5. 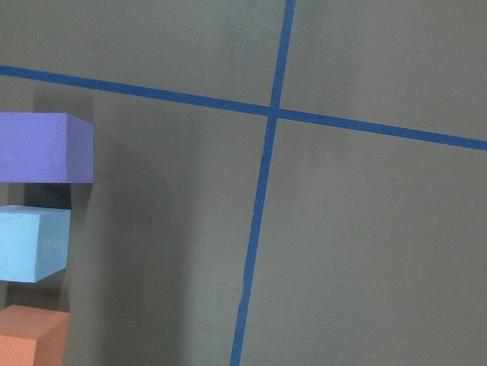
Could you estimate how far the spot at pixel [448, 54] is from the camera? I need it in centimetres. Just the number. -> 38.4
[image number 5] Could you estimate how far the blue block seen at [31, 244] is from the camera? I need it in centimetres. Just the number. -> 30.3
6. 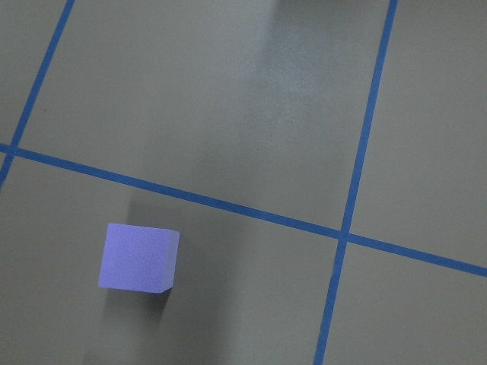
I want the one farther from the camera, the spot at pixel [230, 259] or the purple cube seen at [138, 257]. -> spot at pixel [230, 259]
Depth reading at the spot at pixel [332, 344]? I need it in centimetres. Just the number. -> 39.0
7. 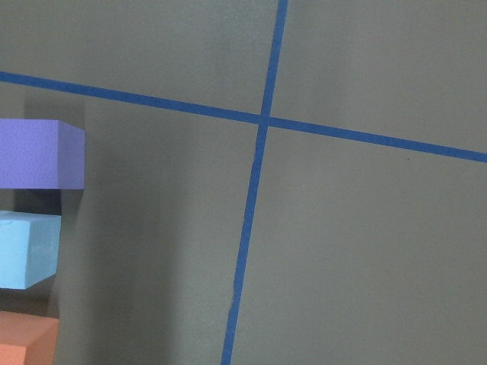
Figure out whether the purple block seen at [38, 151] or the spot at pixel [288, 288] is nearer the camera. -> purple block seen at [38, 151]
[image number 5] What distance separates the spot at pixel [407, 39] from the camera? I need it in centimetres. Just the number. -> 38.2
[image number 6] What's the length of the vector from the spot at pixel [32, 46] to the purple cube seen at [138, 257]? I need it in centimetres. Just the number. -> 31.0
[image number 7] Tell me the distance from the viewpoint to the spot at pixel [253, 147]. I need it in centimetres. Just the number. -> 38.3
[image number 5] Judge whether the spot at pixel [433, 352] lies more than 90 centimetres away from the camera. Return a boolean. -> False
